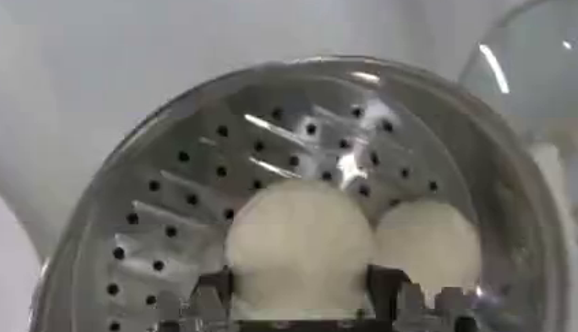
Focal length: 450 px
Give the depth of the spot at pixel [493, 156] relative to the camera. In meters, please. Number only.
0.264
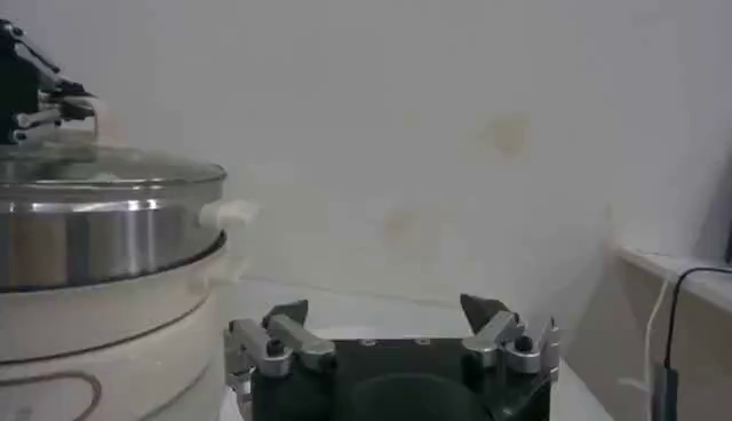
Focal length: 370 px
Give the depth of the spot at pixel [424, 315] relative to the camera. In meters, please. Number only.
0.638
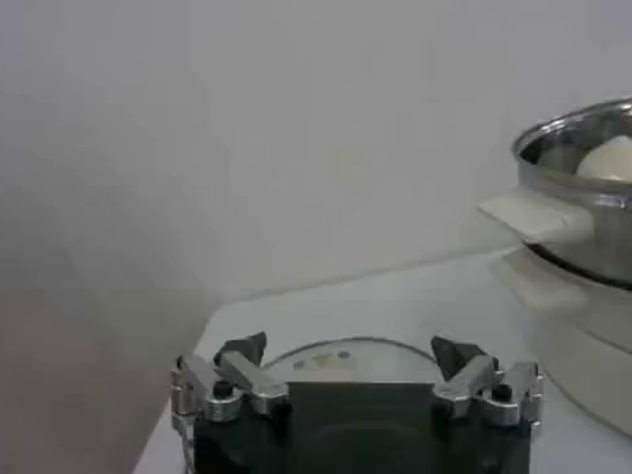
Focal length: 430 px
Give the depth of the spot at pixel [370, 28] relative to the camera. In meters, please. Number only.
0.557
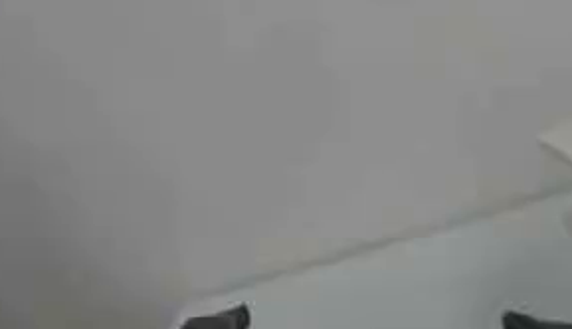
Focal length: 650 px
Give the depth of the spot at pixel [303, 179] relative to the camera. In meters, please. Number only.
0.708
